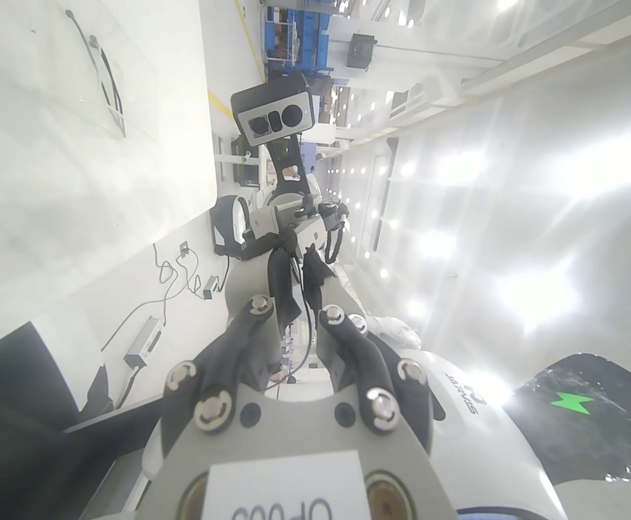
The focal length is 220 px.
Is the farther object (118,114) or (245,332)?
(118,114)

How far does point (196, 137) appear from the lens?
0.51m

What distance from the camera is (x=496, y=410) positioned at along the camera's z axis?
0.37 m

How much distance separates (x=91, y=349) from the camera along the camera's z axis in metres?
0.61

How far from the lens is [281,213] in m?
0.21

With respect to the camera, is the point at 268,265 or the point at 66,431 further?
the point at 66,431

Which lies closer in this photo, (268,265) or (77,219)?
(268,265)

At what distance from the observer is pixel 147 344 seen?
130.9 cm

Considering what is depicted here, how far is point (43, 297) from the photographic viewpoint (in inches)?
8.03

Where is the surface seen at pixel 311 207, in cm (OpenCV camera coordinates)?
(0.7, -4.6, 19.4)

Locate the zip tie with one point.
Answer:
[309, 330]

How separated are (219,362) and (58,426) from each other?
75.9cm

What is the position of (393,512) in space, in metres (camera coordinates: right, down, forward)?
(0.019, 0.053, 0.046)

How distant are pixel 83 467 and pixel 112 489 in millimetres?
80

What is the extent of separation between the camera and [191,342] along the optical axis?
199.8 cm

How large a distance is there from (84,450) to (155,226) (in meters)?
0.56

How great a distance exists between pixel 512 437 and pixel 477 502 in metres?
0.13

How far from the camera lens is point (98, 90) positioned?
25.4 centimetres
